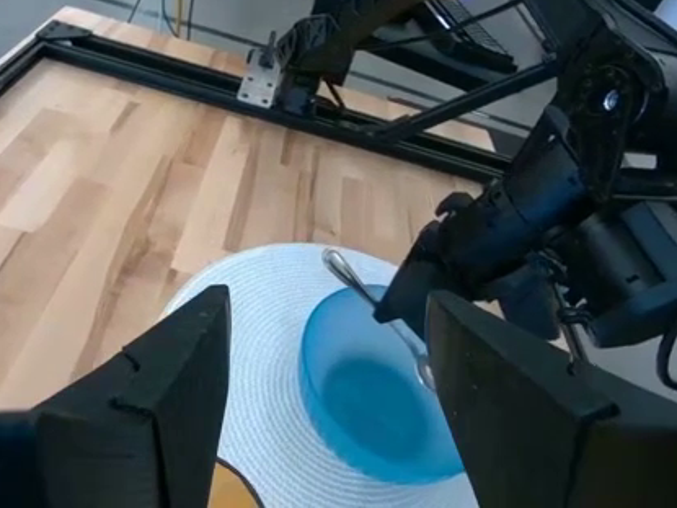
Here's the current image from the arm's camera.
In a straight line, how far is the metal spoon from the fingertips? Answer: 37.9 cm
